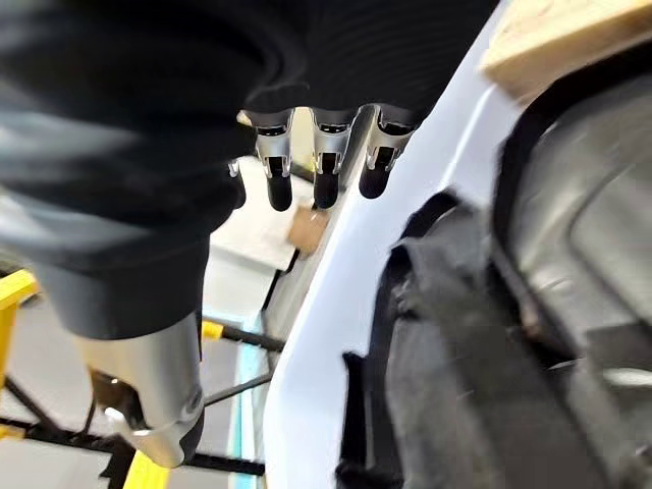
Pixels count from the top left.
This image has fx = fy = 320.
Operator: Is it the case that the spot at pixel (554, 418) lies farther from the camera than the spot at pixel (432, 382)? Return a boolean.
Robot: False
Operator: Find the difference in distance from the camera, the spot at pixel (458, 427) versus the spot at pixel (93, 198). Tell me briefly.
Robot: Close to 0.099 meters.
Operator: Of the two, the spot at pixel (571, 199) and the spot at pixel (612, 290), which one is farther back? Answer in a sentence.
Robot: My answer is the spot at pixel (571, 199).
